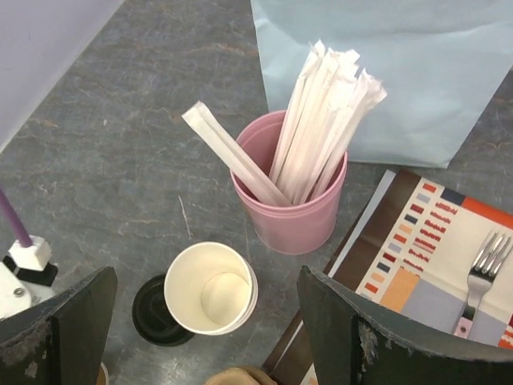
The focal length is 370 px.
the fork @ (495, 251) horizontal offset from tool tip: Right by 31.7 centimetres
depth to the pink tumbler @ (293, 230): 37.4 centimetres
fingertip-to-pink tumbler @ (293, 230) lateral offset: Right by 8.6 centimetres
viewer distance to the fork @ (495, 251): 40.1 centimetres
